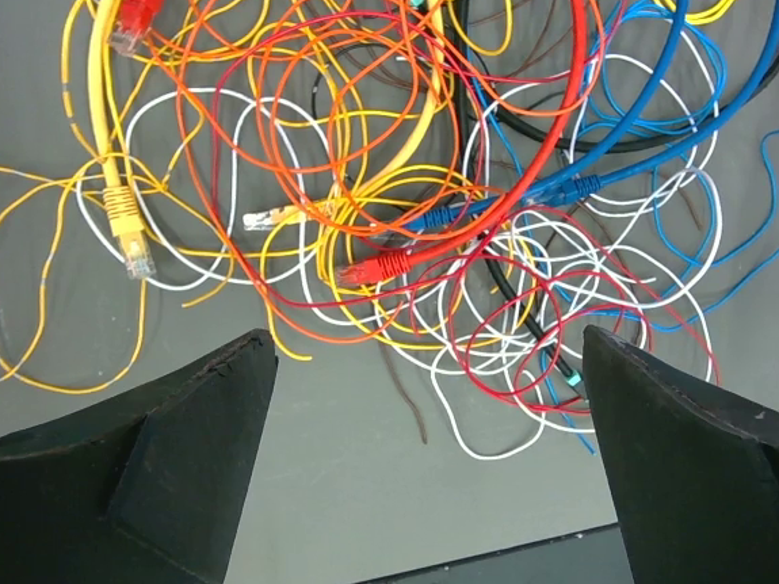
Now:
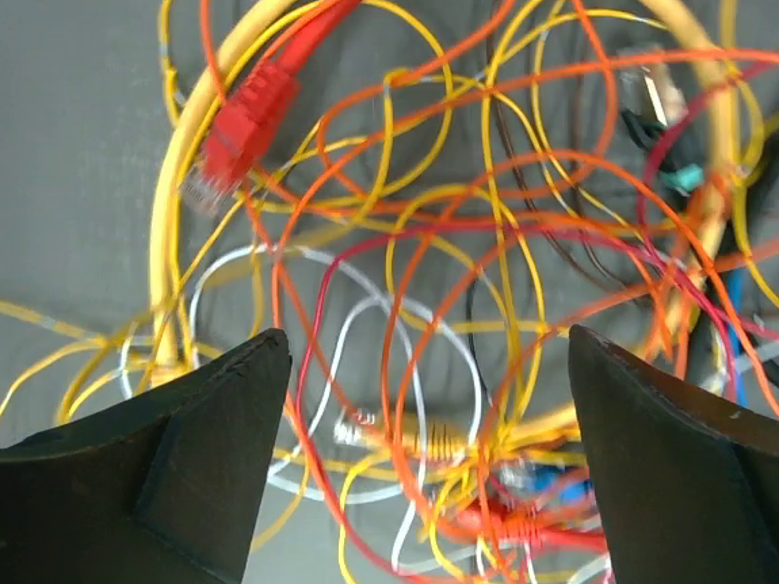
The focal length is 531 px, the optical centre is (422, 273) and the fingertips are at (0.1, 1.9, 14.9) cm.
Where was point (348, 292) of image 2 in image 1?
[234, 106]
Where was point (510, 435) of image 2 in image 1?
[361, 192]
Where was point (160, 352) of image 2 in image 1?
[107, 181]
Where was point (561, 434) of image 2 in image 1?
[392, 184]
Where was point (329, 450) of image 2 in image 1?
[244, 239]
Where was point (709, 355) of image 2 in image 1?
[467, 108]
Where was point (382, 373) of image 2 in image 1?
[269, 147]
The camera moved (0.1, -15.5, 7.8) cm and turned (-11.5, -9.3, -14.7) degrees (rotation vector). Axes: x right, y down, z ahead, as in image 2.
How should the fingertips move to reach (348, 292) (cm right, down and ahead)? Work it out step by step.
In image 1: (234, 106)
Lens distortion: small
With the camera's turn undone = (234, 106) rotated by (11.5, 9.3, 14.7) degrees = (377, -46)
Disparity in y = -46 − 292 = -338 px
Pixels from centre = -46 − 273 = -319 px
Depth = (focal length × move down − pixels from centre × move ahead) ÷ disparity = (531 × (-15.5) − (-319) × 7.8) ÷ (-338) = (-8230.5 − (-2488.2)) ÷ (-338) = -5742.3 ÷ (-338) = 17.0 cm
Right of the camera = (x − centre x) × depth ÷ focal length = (348 − 422) × 17.0 ÷ 531 = -2.4 cm
Down from the camera = (y − centre y) × depth ÷ focal length = (292 − 273) × 17.0 ÷ 531 = 0.6 cm
Offset = (right, down, depth) − fingertips = (-2.4, 0.6, 17.0) − (0.1, 1.9, 14.9) = (-2.5, -1.3, 2.1) cm
Between the fingers? no
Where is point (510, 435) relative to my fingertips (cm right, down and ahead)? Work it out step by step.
In image 1: (361, 192)
Lens distortion: small
With the camera's turn undone = (361, 192) rotated by (11.5, 9.3, 14.7) degrees = (484, 77)
Disparity in y = 77 − 435 = -358 px
Pixels from centre = 77 − 273 = -196 px
Depth = (focal length × move down − pixels from centre × move ahead) ÷ disparity = (531 × (-15.5) − (-196) × 7.8) ÷ (-358) = (-8230.5 − (-1528.8)) ÷ (-358) = -6701.7 ÷ (-358) = 18.7 cm
Right of the camera = (x − centre x) × depth ÷ focal length = (510 − 422) × 18.7 ÷ 531 = 3.1 cm
Down from the camera = (y − centre y) × depth ÷ focal length = (435 − 273) × 18.7 ÷ 531 = 5.7 cm
Offset = (right, down, depth) − fingertips = (3.1, 5.7, 18.7) − (0.1, 1.9, 14.9) = (3.0, 3.8, 3.8) cm
Between the fingers? no
